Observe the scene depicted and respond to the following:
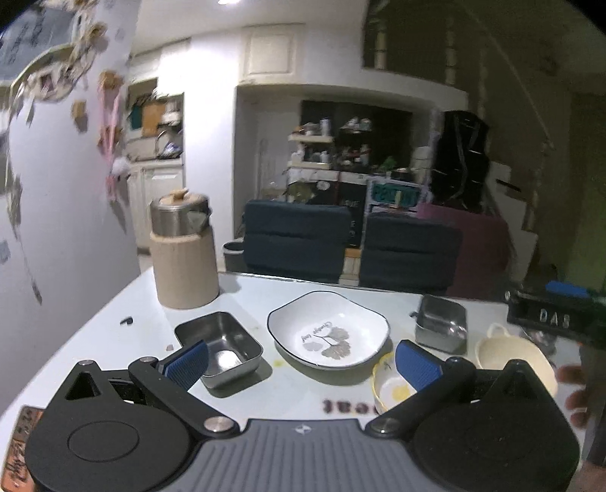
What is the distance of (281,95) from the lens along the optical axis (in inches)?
78.84

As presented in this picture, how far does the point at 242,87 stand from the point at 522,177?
2.284 metres

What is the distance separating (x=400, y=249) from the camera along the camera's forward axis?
963 mm

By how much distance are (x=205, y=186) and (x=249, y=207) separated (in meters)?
1.335

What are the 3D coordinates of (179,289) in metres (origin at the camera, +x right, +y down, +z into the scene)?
(-0.245, 0.025, 0.527)

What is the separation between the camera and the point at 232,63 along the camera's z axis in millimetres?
1597

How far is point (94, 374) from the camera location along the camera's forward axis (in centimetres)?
7.4

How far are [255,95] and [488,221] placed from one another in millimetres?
2097

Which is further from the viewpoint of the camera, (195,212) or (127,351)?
(195,212)

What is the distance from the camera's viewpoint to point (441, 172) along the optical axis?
1718mm

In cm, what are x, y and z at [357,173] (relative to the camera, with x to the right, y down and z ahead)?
(41.1, -76.3, 195.4)

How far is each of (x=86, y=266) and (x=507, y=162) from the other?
2650 mm

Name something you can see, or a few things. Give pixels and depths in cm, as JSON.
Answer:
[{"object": "white table", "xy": [113, 314], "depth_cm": 50.3}, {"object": "cream handled bowl", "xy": [503, 350], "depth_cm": 41.5}, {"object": "steel lid", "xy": [172, 219], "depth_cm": 47.5}, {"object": "square steel dish", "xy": [219, 342], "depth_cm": 47.4}, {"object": "yellow flowered bowl", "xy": [388, 390], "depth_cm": 38.5}, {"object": "white leaf-print plate", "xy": [327, 335], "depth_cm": 51.4}]

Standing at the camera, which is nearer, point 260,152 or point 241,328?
point 241,328

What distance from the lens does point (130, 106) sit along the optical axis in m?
2.272

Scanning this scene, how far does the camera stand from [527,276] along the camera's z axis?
209.2 cm

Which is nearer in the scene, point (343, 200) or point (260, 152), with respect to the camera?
point (343, 200)

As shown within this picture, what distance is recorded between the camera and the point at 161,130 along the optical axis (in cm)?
209.2
